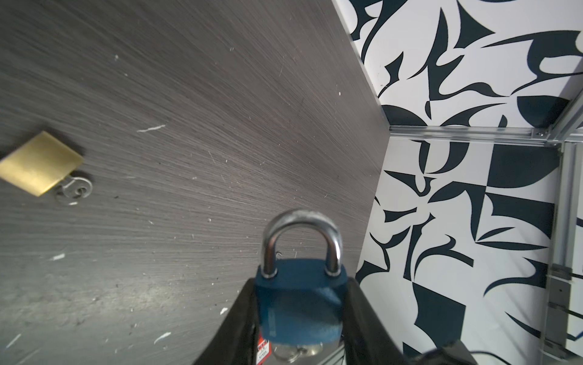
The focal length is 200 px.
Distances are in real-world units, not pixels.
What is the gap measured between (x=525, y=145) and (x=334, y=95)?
2.004ft

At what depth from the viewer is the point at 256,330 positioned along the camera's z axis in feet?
0.286

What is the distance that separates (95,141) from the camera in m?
0.165

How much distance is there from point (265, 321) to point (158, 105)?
202mm

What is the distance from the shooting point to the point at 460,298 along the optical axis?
57.5cm

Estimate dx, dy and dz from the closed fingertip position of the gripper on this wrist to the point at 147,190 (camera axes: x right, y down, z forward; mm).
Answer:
(-147, -36, 103)

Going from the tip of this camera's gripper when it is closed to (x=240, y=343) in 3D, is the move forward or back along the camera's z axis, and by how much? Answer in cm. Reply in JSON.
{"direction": "back", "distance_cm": 2.7}

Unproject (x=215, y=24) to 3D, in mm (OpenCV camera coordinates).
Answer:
(-93, -153, 223)

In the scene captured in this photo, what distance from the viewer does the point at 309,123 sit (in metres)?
0.377

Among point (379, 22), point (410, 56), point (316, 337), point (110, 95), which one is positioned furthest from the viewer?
point (410, 56)

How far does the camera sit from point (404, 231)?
0.700m

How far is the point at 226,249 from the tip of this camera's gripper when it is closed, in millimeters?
212

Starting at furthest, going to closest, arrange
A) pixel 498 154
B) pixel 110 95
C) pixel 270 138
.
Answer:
1. pixel 498 154
2. pixel 270 138
3. pixel 110 95

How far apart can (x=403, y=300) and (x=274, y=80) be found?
0.712 m

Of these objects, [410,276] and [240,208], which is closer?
[240,208]

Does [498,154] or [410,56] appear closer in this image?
[410,56]

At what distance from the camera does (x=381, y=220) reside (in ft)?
2.461

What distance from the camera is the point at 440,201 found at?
66.9 cm

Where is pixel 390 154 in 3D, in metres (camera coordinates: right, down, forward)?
(0.356, -0.074, 0.801)

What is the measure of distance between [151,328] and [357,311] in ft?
0.839

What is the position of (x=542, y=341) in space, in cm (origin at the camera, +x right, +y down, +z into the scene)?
(56.8, 36.7, 47.7)

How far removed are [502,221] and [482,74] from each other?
383mm

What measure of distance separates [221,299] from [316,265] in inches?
10.16

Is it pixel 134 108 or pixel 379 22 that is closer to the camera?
pixel 134 108

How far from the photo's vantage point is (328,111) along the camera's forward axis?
0.421 metres

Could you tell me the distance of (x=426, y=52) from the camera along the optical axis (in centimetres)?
47.3

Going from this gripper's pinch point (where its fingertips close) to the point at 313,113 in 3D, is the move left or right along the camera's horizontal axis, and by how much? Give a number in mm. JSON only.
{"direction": "right", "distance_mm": 27}
